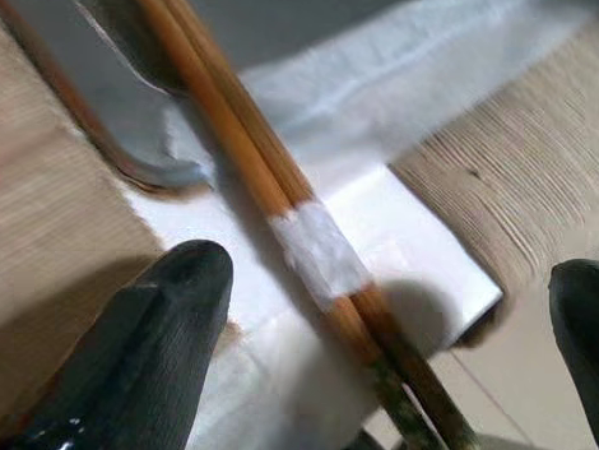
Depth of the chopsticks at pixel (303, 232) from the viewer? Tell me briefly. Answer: Around 12.7 cm.
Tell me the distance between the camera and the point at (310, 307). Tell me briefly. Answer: Close to 12.1 cm.
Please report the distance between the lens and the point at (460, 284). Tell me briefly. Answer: About 13.1 cm.
